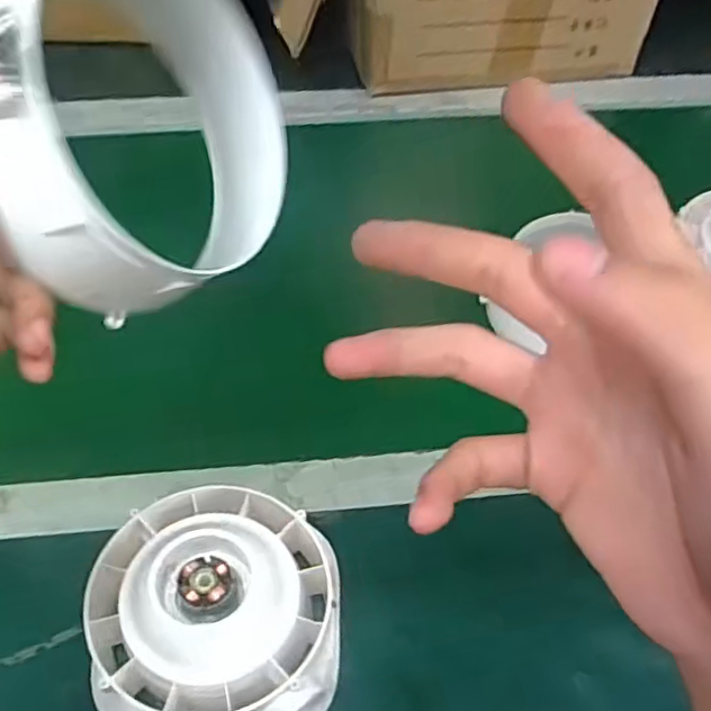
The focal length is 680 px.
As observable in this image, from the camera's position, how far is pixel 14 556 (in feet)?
1.30

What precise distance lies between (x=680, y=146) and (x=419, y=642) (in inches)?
27.40

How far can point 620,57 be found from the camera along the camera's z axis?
0.76m

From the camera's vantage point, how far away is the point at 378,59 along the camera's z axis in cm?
70.7

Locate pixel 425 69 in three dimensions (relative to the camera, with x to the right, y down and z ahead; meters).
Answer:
(0.066, -0.270, 0.712)

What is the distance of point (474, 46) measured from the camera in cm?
71.0

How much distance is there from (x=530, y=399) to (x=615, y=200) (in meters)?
0.06

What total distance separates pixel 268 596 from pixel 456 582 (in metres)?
0.12

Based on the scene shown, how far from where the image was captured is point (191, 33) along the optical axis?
301 mm

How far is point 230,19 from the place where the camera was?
287 mm

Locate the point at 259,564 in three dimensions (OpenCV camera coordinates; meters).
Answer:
(-0.052, 0.113, 0.348)

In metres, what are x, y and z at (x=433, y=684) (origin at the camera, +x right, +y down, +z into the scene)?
(0.045, 0.192, 0.370)

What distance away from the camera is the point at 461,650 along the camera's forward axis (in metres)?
0.38

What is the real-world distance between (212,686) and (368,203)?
22.71 inches

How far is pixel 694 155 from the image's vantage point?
2.744ft

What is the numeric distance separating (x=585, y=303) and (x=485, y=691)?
308 mm

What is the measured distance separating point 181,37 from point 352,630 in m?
0.31

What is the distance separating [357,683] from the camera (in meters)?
0.36
